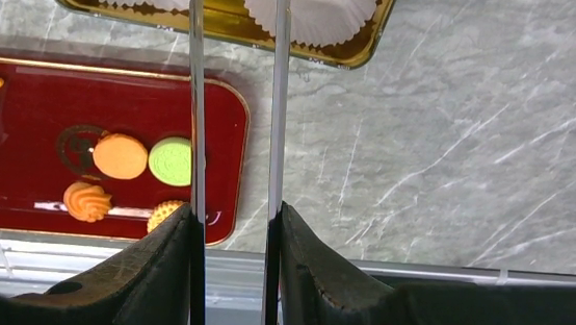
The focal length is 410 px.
The spot occupied by the tray at (4, 167) is where the orange swirl at (87, 201) needs to end up; what move in the camera's left/right, up/down and forward/back directions gets it there? -> left: 6.6 centimeters; up: 2.9 centimeters; back: 0.9 centimeters
Is the orange swirl at (87, 201) too wide to fit between the fingers when they open to 10 centimeters? -> nope
